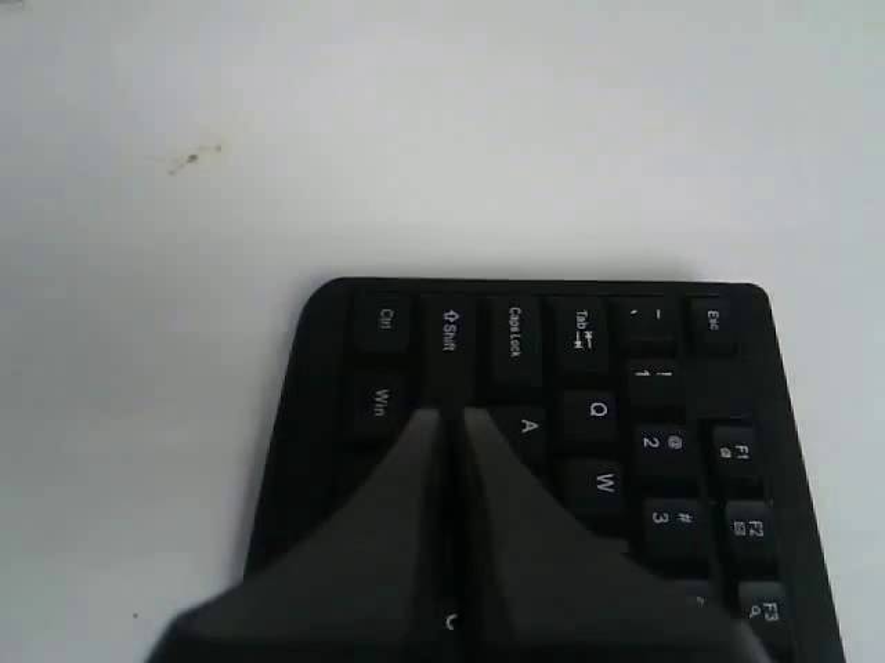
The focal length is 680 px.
How far is the keyboard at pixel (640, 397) from where the picture was taken in centimeters?
18.7 centimetres.
Is it a move to the right to line the TCP up with the keyboard?
Yes.
